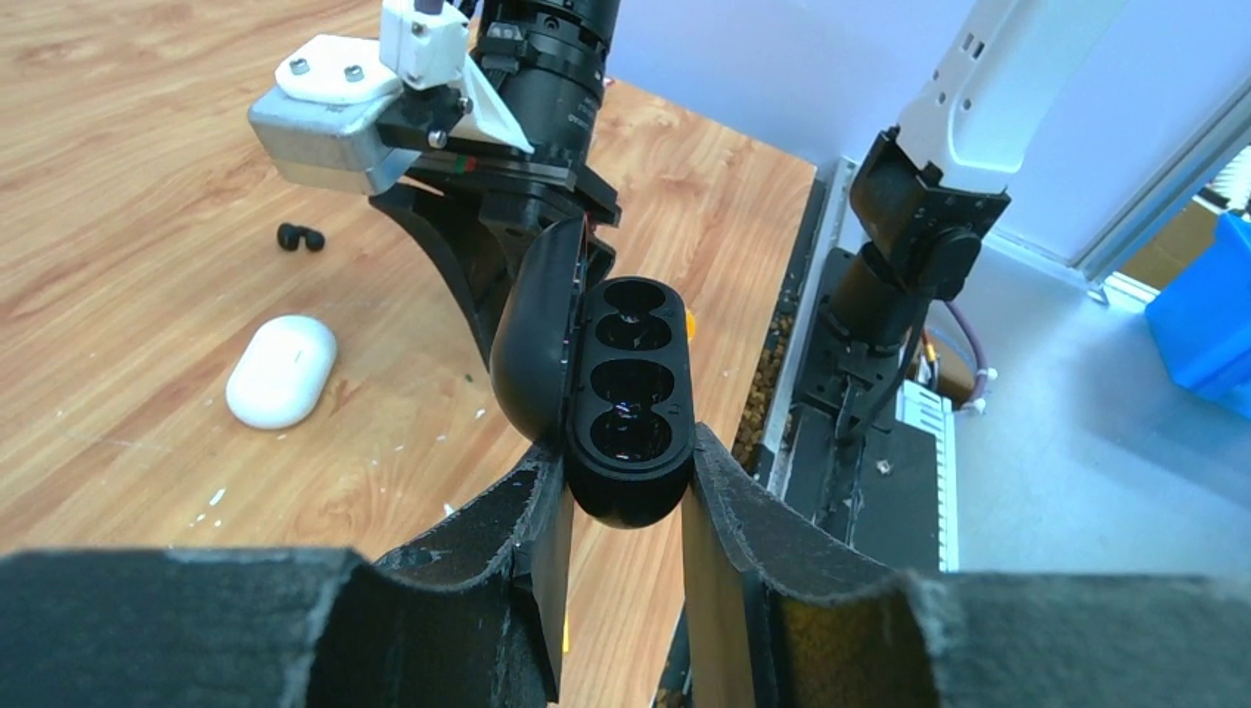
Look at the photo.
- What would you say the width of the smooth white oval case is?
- 4.1 centimeters
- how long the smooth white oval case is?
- 6.3 centimeters
